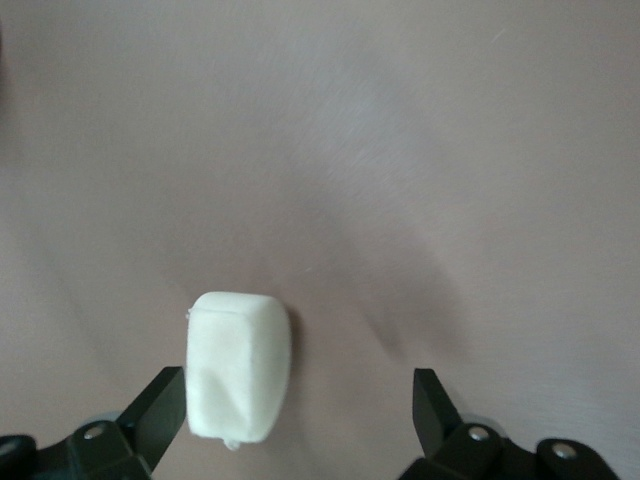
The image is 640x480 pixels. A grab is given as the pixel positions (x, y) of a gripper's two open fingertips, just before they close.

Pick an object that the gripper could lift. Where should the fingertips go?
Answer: [[183, 355], [329, 386]]

